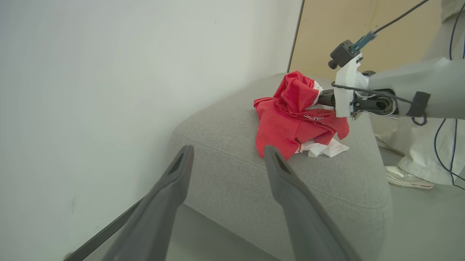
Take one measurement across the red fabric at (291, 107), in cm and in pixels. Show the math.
Actual size ≈ 13.3 cm
Edges: (281, 82), (305, 141)
Size in the image = √((305 − 281)² + (141 − 82)²) = 64 px
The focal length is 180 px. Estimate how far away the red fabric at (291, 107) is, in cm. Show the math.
Distance from the camera = focal length × actual size ÷ size in the image = 180 × 13.3 ÷ 64 = 37.4 cm
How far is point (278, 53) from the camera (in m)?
1.290
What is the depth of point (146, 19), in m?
0.406
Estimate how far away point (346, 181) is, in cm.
32.4
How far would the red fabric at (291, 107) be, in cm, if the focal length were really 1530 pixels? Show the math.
Distance from the camera = focal length × actual size ÷ size in the image = 1530 × 13.3 ÷ 64 = 318.0 cm
